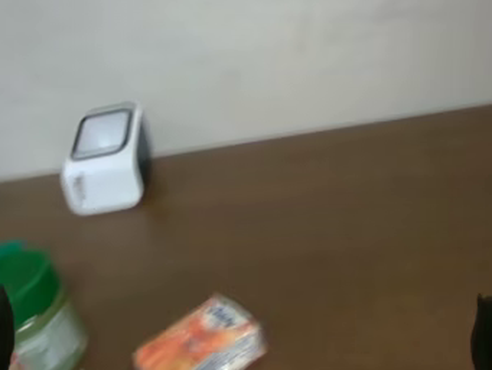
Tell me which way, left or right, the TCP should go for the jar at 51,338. Left, no doubt.
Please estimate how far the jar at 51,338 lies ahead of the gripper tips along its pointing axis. 16.6cm along the approach axis.
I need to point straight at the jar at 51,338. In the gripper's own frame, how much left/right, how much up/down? You'd move 12.5cm left and 18.2cm down.
